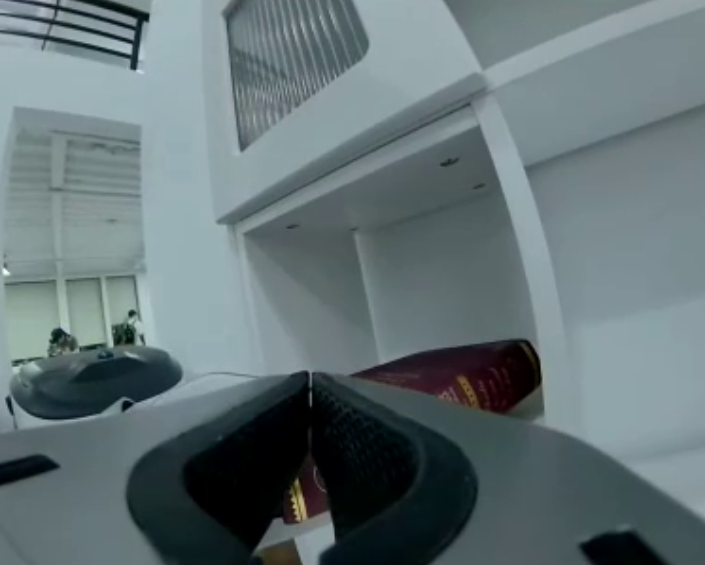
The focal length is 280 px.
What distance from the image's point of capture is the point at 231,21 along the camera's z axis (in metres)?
0.27

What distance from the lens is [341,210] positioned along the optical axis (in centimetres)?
29.7

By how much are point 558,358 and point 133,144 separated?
2295mm

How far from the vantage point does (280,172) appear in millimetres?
233

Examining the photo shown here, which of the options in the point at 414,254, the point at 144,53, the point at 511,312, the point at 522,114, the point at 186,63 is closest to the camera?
the point at 522,114

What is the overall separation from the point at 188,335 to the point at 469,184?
1.13 meters

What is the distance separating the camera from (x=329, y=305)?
40.4 cm

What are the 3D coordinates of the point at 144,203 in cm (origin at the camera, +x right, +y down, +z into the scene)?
(-114.7, -41.5, 129.1)

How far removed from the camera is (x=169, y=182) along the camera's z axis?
1.03 m

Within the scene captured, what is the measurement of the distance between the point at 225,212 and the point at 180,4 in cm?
172.9

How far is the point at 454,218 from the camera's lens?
393 mm

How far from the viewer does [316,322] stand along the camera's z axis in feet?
1.24

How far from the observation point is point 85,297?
4.22 meters

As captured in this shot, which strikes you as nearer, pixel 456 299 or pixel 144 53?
pixel 456 299

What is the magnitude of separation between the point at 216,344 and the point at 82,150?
6.408ft

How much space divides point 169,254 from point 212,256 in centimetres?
42.4

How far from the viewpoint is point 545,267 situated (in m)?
0.15

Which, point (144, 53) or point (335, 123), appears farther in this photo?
point (144, 53)

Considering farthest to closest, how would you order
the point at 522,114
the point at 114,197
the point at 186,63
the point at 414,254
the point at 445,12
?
the point at 114,197 → the point at 186,63 → the point at 414,254 → the point at 522,114 → the point at 445,12

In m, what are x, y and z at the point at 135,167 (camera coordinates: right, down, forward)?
(-1.874, -0.960, 1.915)

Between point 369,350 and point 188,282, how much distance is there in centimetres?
83.4

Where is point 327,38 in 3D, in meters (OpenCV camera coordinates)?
(-0.015, -0.205, 0.189)

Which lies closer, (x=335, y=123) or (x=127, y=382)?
(x=335, y=123)
